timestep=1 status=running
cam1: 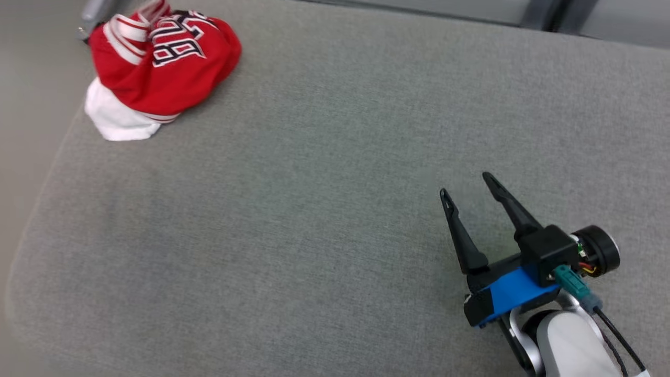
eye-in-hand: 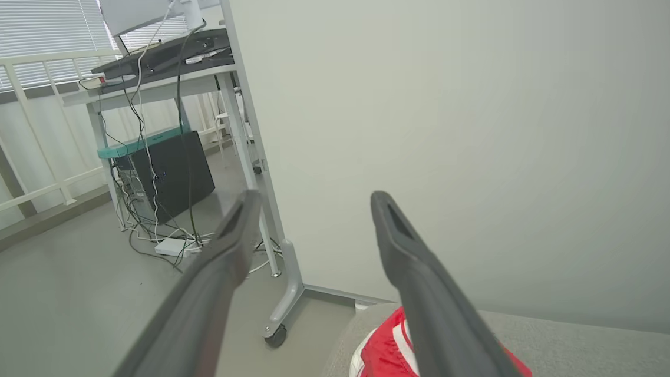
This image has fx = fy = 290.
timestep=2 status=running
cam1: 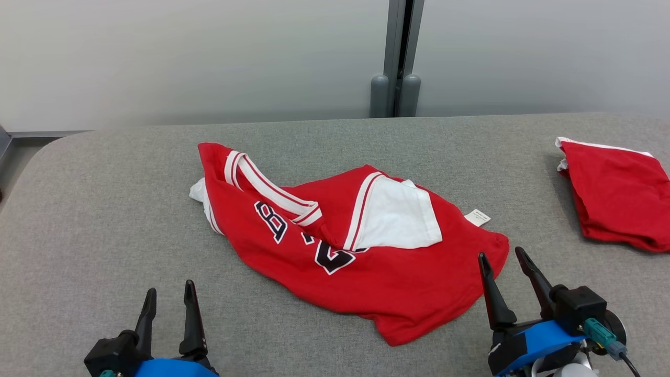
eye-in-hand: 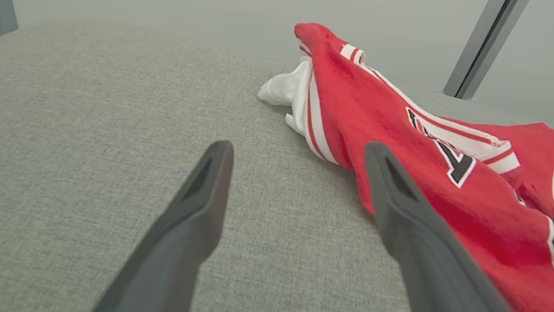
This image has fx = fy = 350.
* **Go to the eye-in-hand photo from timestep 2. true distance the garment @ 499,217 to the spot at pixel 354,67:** 0.136 meters
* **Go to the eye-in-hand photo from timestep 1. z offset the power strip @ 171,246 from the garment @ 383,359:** 1.241 meters
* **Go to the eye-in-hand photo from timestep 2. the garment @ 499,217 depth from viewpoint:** 0.190 meters
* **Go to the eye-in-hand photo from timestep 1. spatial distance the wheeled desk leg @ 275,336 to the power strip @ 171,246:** 0.990 meters
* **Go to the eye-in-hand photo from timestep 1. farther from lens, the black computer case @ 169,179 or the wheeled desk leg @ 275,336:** The black computer case
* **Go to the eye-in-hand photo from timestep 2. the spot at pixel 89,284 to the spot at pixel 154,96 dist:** 0.160 meters
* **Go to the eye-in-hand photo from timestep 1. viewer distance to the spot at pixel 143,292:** 1.244 meters
